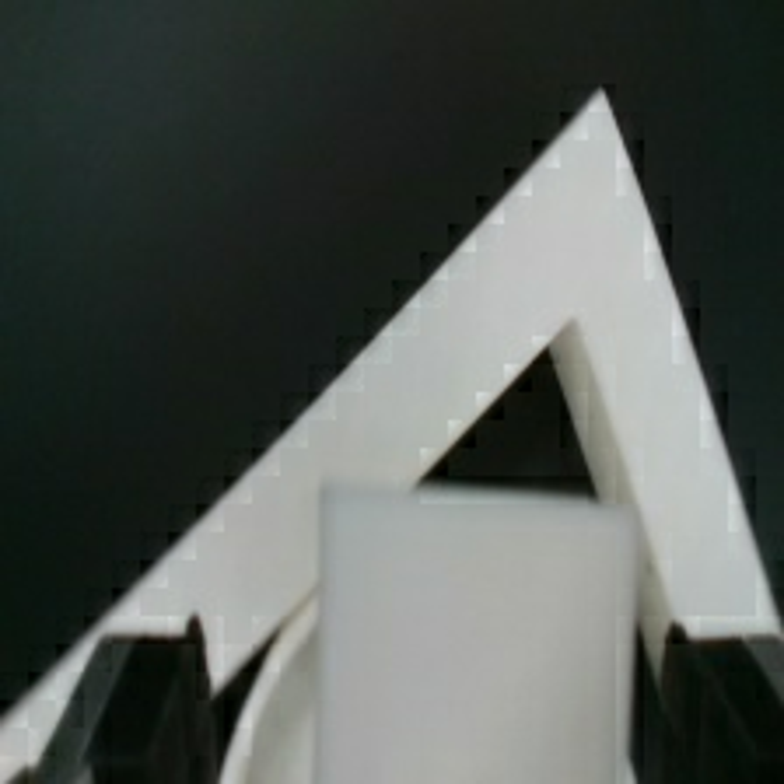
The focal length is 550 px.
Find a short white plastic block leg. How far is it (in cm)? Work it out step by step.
Position in the image: (467, 635)
Edges: (320, 637), (631, 637)
Size in pixels = 631 - 320 = 311 px
Physical size: about 3.5 cm
Depth = focal length * physical size / size in pixels = 550 * 3.5 / 311 = 6.2 cm
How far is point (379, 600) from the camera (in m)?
0.06
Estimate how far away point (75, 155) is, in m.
0.15
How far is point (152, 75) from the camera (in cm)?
14.7
